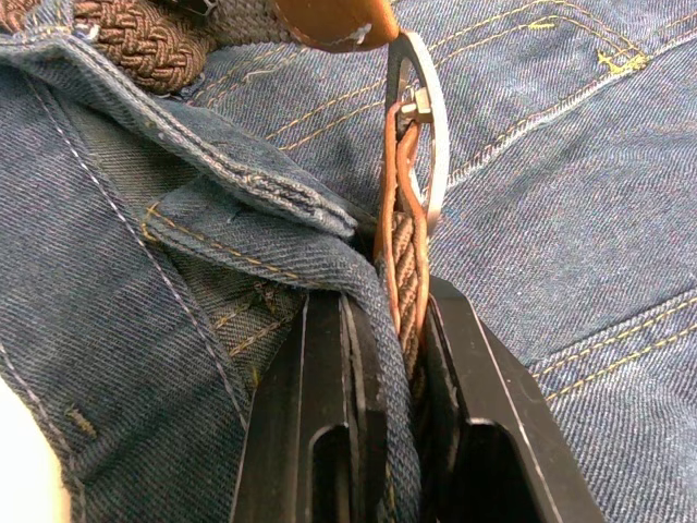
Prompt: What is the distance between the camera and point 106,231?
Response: ~3.9 inches

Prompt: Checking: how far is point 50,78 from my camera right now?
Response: ~4.0 inches

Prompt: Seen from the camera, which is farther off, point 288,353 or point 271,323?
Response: point 271,323

